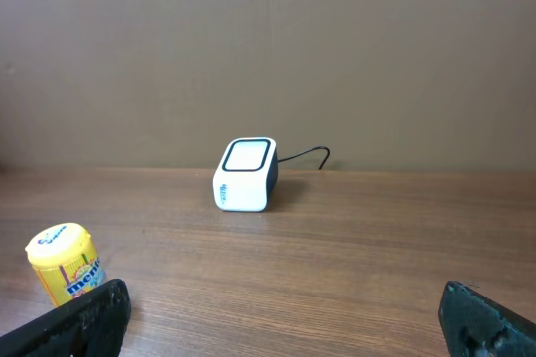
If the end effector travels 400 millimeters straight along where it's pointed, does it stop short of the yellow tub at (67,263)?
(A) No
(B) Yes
A
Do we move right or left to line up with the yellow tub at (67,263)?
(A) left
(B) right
A
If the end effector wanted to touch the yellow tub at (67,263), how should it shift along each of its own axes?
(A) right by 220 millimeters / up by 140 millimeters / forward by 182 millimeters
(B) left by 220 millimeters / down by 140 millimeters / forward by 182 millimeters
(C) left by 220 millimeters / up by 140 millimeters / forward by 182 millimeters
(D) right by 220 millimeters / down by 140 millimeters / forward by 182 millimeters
B
